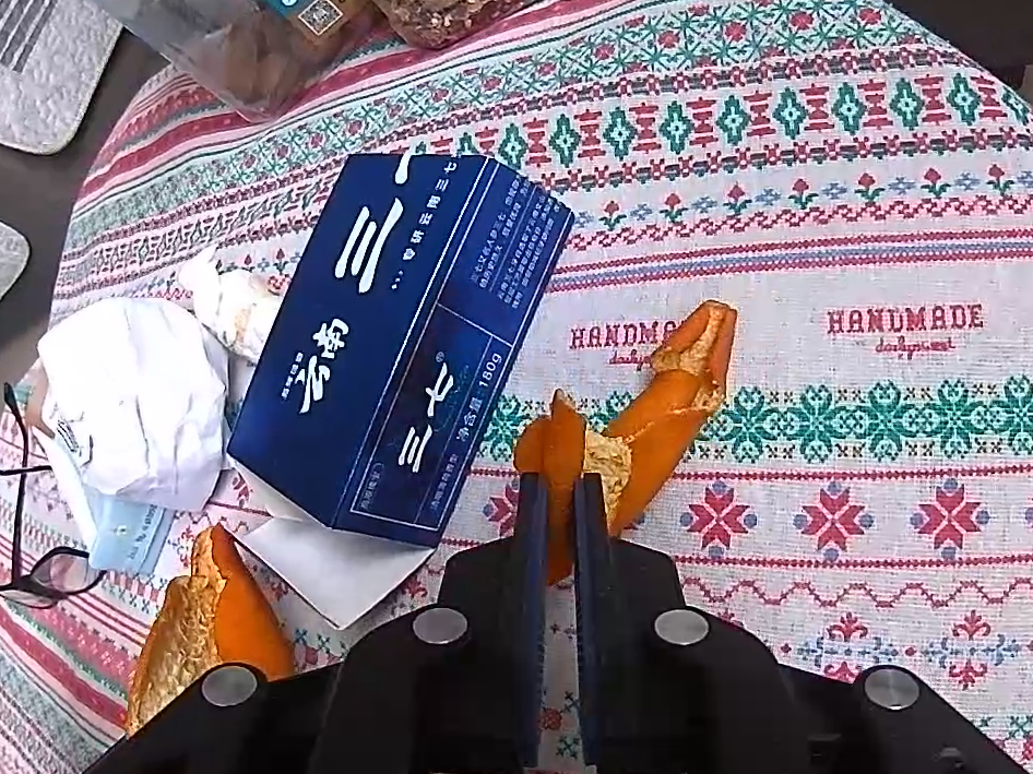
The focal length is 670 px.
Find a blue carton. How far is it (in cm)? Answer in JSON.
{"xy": [422, 274], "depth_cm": 16.9}
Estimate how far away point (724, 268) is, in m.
0.177
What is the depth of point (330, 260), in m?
0.186
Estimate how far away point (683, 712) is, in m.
0.069
